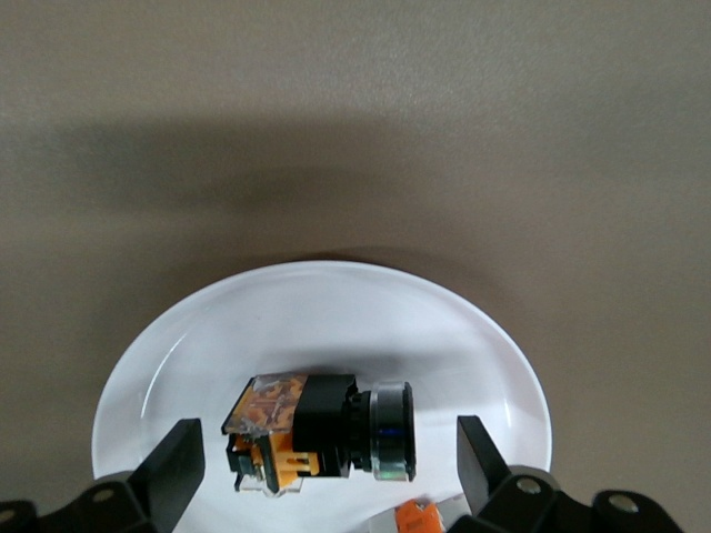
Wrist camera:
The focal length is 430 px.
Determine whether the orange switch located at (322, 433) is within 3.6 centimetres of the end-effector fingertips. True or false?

True.

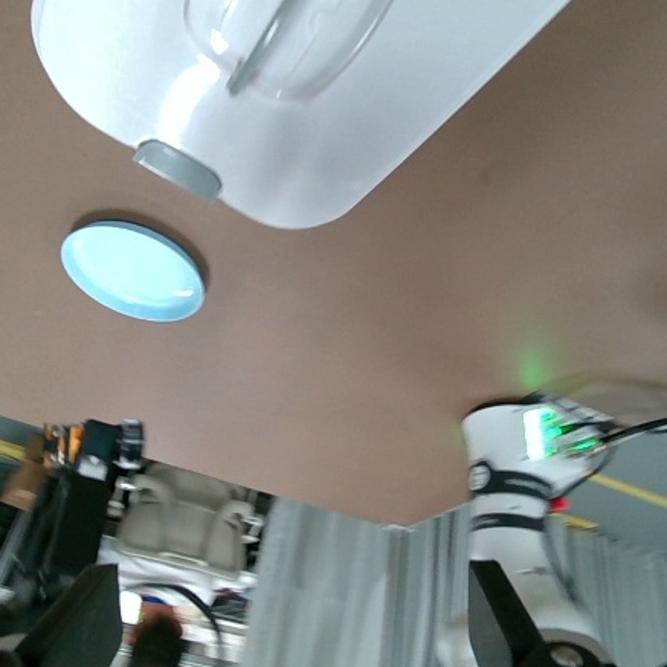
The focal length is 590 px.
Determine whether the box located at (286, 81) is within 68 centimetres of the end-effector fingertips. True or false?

True.

